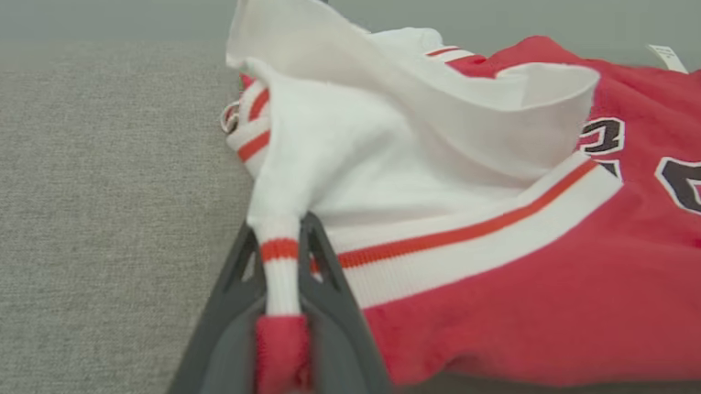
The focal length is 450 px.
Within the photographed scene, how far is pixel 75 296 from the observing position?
0.144 metres

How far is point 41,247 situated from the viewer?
0.155 metres

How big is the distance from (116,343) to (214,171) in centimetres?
9.1

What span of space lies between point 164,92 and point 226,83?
0.039m

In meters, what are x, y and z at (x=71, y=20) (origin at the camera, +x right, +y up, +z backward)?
(-0.376, 0.242, -0.551)

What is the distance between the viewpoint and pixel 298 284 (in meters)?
0.081

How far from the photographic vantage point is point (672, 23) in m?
0.824

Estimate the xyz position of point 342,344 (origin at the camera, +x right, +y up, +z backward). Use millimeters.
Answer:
(-1, -23, -71)

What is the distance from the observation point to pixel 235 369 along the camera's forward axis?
65mm

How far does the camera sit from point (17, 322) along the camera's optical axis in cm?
13.3

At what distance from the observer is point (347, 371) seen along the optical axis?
0.220ft

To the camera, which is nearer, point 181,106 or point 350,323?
point 350,323

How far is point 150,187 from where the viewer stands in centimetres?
18.8

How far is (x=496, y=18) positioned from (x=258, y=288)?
29.25 inches

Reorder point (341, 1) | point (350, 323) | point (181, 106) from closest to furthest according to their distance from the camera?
1. point (350, 323)
2. point (181, 106)
3. point (341, 1)

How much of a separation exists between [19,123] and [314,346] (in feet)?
0.729

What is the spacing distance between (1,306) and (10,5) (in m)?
0.578

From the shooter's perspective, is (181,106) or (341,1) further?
(341,1)

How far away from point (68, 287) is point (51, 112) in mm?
123

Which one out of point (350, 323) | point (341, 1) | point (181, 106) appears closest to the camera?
point (350, 323)

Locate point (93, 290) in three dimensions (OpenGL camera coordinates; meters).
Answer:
(-0.092, -0.034, -0.147)

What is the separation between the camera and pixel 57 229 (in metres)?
0.162
